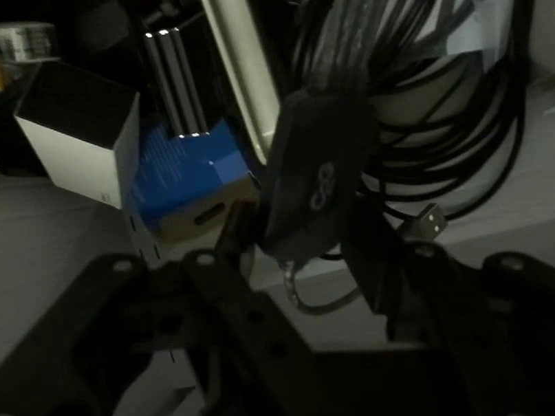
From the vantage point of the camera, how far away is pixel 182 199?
1.389ft

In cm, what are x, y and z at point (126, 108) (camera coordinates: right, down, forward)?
(-9.5, -6.3, 31.0)

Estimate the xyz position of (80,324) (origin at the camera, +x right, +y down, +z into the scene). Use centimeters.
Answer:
(-3.7, 2.2, 9.2)

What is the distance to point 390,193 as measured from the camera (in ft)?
1.300

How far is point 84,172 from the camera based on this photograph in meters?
0.334

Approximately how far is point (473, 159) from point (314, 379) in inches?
12.92

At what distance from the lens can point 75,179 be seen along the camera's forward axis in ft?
1.146

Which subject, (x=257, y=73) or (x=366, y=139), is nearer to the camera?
(x=366, y=139)

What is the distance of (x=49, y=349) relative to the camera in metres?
0.085

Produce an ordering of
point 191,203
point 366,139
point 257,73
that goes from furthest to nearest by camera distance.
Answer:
point 191,203 > point 257,73 > point 366,139

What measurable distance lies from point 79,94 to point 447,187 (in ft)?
0.869

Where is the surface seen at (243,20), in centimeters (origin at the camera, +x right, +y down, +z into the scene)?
(-1.6, -8.4, 22.4)

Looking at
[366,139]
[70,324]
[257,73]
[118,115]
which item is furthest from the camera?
[118,115]

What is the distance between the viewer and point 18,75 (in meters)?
0.301

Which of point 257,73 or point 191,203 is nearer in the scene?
point 257,73

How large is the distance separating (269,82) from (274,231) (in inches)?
4.01

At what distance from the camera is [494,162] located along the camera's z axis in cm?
38.0

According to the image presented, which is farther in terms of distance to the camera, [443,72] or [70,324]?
[443,72]

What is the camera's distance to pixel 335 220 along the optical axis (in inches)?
6.41

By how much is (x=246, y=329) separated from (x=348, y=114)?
0.258 ft

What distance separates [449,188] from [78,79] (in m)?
0.269

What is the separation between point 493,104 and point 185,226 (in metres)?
0.255

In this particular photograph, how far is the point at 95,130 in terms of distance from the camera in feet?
0.981
